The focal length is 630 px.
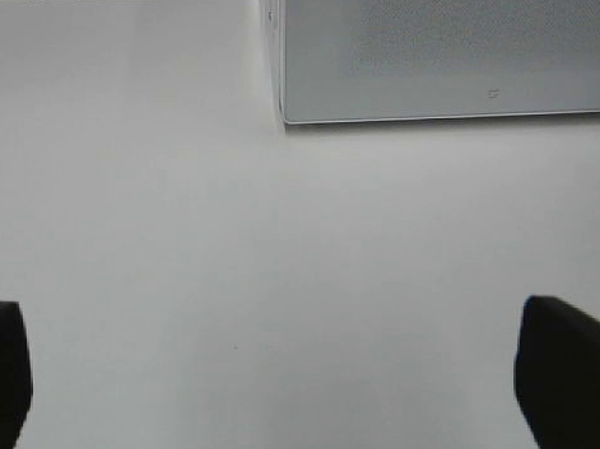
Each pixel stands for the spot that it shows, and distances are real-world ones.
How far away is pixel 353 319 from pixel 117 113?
25.2 cm

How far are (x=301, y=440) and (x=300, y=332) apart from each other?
5.9cm

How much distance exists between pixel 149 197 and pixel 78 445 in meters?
0.166

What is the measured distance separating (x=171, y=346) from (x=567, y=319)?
27.8 cm

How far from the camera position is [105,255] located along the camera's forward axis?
0.397m

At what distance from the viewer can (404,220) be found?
40.9 centimetres

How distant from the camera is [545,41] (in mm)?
410

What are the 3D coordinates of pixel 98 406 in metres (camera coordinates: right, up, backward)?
(-0.106, -0.095, -0.335)

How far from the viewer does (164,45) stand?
0.538 meters

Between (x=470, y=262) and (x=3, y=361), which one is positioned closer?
(x=3, y=361)

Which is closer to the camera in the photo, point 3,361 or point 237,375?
point 3,361

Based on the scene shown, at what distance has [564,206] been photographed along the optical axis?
0.414 meters

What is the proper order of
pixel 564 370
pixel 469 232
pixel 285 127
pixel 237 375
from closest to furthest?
1. pixel 564 370
2. pixel 237 375
3. pixel 469 232
4. pixel 285 127

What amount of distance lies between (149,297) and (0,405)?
10.67 inches

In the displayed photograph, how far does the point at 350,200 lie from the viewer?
0.420m

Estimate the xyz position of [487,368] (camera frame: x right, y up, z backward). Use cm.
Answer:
(9.9, -7.6, -34.5)

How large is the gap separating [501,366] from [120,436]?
20.1 cm

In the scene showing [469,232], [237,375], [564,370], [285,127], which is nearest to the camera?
[564,370]

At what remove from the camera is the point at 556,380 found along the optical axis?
111mm

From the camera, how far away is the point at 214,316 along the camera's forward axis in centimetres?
36.8

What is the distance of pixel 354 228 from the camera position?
16.00 inches

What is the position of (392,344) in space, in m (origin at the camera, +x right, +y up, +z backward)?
(0.051, -0.066, -0.356)
